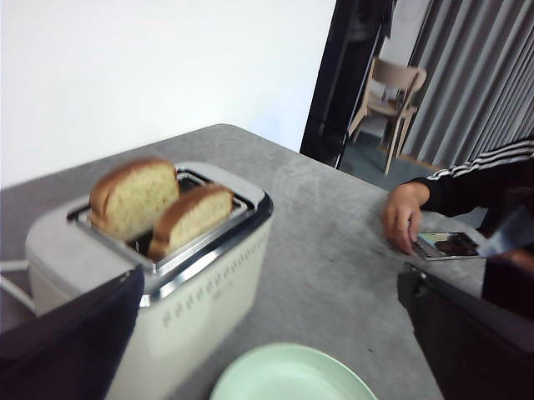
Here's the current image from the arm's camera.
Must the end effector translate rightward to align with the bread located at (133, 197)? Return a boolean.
False
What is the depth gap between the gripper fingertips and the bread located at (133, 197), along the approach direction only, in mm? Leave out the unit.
254
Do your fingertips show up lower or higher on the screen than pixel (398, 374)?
Higher
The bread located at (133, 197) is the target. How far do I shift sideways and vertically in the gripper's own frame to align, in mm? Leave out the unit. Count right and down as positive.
(-145, 63)
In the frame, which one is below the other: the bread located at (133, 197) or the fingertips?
The fingertips
